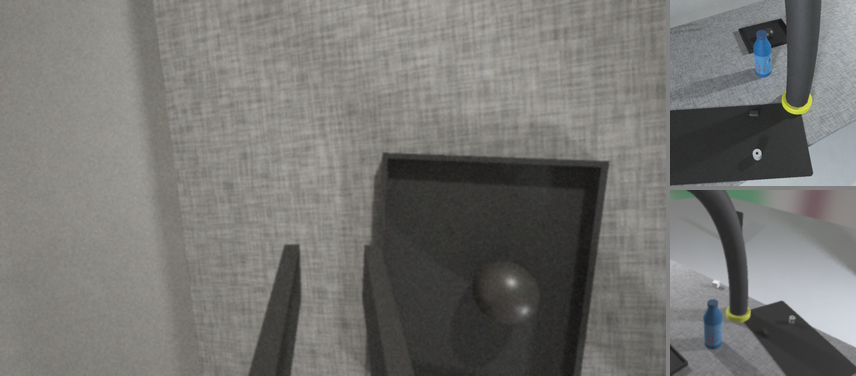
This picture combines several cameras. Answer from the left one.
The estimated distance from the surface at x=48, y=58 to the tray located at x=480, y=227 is 162.8 cm.
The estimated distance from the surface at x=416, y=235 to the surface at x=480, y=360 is 11.2 cm.
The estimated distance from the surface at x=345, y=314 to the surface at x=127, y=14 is 131.6 cm.
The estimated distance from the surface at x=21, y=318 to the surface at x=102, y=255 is 57.3 cm.
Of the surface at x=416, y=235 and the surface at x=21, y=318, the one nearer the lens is the surface at x=416, y=235.
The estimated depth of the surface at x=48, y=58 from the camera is 123.6 cm.
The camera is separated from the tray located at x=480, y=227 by 25.2 cm.
